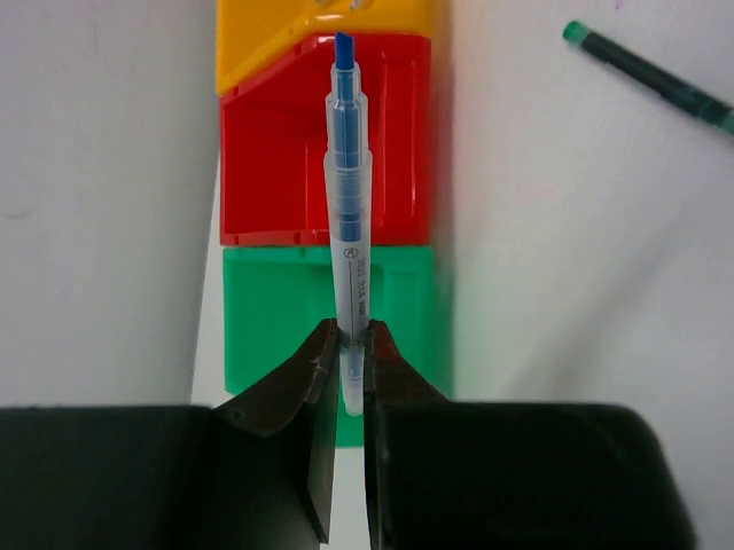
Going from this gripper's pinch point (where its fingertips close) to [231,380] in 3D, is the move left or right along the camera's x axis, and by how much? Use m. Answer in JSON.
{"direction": "left", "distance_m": 0.106}

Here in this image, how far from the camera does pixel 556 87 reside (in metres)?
0.23

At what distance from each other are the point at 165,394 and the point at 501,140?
72.1 centimetres

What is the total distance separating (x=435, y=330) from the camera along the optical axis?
0.969ft

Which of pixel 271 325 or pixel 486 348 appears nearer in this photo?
pixel 486 348

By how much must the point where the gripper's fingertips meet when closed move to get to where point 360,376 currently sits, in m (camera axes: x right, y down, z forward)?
(0.003, 0.016, 0.001)

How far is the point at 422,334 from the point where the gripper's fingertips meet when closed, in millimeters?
123

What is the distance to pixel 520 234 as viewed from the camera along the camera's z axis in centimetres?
24.5

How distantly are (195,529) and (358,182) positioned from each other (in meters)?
0.07

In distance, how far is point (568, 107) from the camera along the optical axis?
22.1 cm

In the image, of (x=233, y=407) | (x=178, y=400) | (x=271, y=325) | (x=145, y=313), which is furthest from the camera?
(x=178, y=400)

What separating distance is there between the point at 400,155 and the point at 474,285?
8.9 centimetres

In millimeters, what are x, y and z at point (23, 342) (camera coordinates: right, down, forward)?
(-467, 83, 596)

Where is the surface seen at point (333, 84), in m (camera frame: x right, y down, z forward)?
(-0.007, -0.036, 0.081)

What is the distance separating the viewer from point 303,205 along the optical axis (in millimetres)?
398

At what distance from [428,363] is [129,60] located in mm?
510

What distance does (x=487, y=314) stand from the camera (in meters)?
0.26

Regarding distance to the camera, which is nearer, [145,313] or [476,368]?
[476,368]

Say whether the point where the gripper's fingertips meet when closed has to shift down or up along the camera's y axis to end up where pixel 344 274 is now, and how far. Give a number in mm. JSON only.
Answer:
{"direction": "up", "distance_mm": 18}

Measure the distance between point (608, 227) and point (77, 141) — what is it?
0.58m

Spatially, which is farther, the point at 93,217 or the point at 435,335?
the point at 93,217

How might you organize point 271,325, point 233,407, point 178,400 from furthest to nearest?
1. point 178,400
2. point 271,325
3. point 233,407

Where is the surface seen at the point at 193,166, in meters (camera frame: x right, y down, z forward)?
(-0.245, -0.158, 0.618)

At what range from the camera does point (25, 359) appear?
0.61m

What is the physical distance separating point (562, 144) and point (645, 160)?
4.1cm

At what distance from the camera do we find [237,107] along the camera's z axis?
1.125 ft

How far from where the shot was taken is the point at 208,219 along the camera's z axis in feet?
2.17
